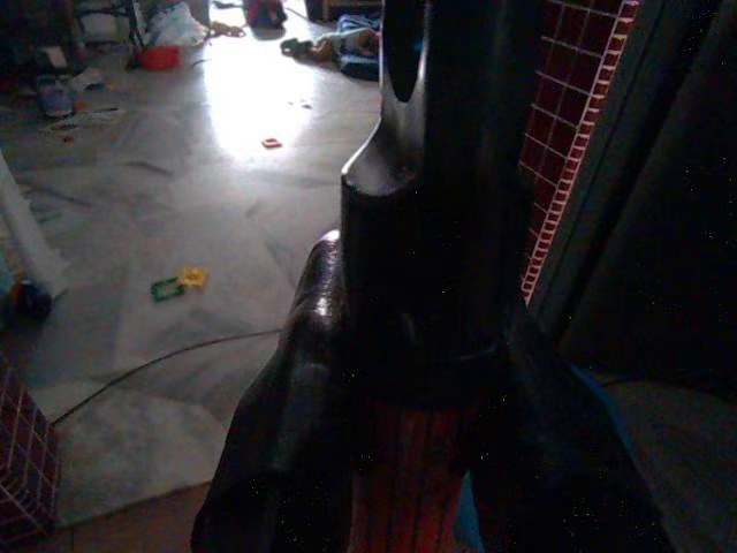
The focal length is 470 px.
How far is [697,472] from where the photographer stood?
0.870m

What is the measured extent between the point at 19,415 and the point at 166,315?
413 millimetres

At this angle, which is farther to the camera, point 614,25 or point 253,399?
point 614,25

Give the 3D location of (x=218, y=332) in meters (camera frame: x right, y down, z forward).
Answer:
(-0.361, 0.131, 1.081)

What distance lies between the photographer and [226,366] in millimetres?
1008

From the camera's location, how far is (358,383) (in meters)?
0.069

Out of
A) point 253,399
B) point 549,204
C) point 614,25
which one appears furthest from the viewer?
point 549,204

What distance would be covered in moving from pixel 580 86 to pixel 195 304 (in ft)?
3.097

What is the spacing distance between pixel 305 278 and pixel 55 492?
0.936 m

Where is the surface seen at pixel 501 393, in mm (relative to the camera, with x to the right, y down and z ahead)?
(17, 16, 64)

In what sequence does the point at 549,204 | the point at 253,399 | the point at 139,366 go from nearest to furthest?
the point at 253,399
the point at 549,204
the point at 139,366

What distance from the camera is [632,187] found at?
798 millimetres

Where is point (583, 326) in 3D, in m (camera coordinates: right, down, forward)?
(0.442, 0.107, 0.981)

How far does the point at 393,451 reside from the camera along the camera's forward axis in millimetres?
73

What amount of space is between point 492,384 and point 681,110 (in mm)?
825

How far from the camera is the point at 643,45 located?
67.1 cm

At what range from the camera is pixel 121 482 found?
811 millimetres

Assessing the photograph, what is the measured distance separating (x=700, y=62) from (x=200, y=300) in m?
1.087

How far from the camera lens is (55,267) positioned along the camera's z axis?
43.81 inches

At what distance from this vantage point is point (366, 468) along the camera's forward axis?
0.079 meters

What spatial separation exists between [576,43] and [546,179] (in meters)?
0.213

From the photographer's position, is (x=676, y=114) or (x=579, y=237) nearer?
(x=676, y=114)

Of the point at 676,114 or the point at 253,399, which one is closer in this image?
the point at 253,399
